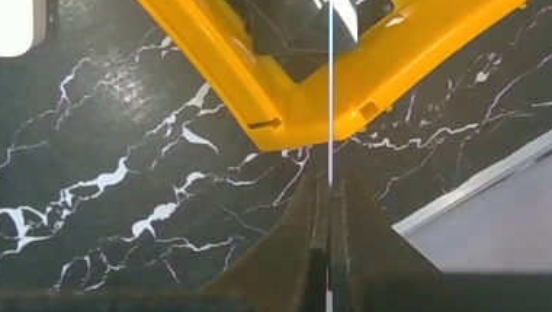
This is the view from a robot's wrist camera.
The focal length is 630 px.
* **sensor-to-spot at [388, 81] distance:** 26.4 cm
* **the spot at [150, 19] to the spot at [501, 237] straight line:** 22.6 cm
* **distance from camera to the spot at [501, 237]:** 35.2 cm
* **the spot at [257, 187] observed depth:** 36.2 cm
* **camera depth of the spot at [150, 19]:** 32.6 cm
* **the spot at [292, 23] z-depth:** 31.7 cm
